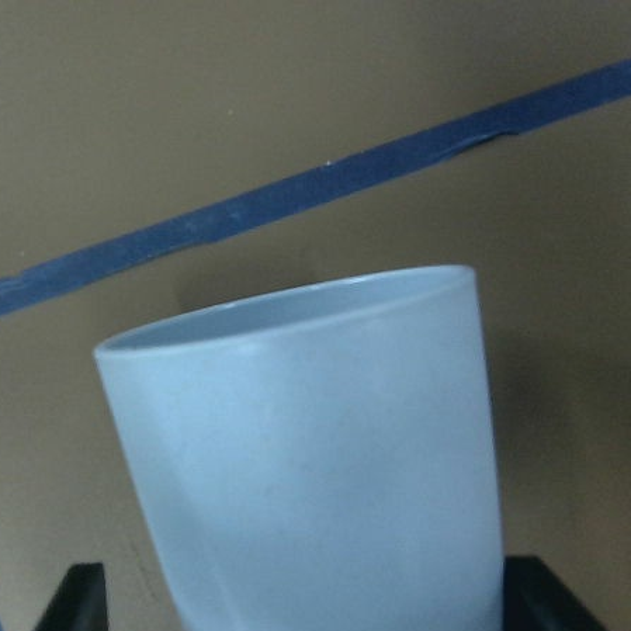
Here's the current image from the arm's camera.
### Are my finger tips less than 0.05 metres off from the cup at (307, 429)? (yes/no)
no

